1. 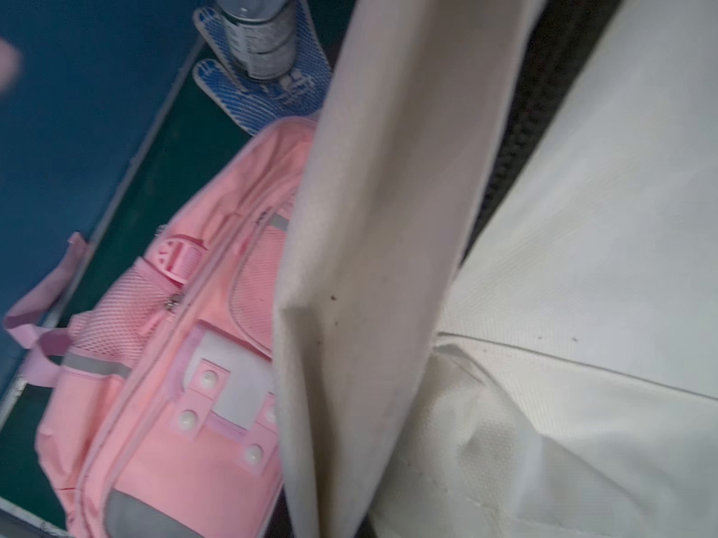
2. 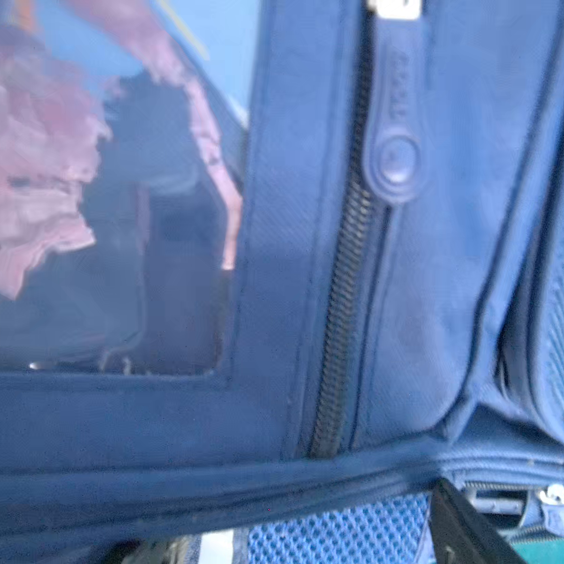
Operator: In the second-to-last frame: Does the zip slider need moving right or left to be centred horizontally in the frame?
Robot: right
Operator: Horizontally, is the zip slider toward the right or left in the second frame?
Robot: right
